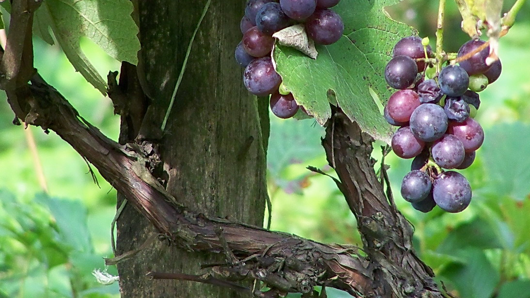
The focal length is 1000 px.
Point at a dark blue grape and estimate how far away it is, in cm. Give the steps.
Pixel: (428, 122)
Edge pixels: (420, 139), (436, 104)
Apparent size = √((436 − 420)² + (139 − 104)²) = 38 px
True size ≈ 1.8 cm
Distance = focal length × true size / apparent size = 1000 × 1.8 / 38 = 47.4 cm
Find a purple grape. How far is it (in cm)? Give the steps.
Pixel: (452, 192)
Edge pixels: (443, 173), (460, 211)
Apparent size = √((460 − 443)² + (211 − 173)²) = 42 px
True size ≈ 2.0 cm
Distance = focal length × true size / apparent size = 1000 × 2.0 / 42 = 47.6 cm
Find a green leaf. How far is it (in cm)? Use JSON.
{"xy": [351, 54], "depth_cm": 52.4}
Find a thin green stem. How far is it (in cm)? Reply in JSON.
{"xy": [194, 35], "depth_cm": 56.9}
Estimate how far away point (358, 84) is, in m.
0.521
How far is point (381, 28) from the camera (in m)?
0.524
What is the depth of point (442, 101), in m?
0.478
